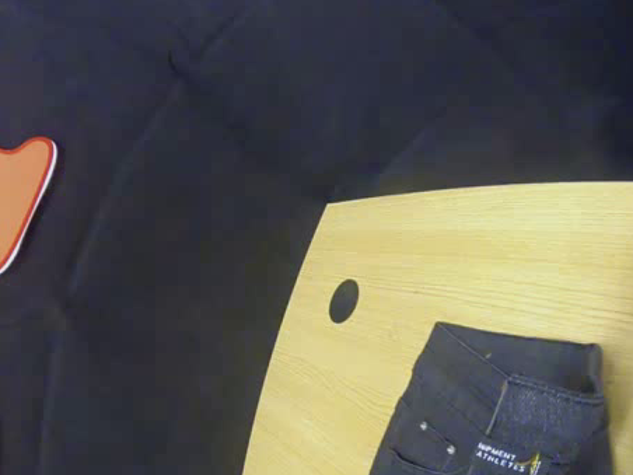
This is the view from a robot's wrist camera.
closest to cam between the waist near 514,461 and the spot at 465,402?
the waist near 514,461
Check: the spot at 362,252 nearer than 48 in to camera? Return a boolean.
true
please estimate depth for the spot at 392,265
roughly 18.8 in
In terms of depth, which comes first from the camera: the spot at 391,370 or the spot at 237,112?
the spot at 391,370
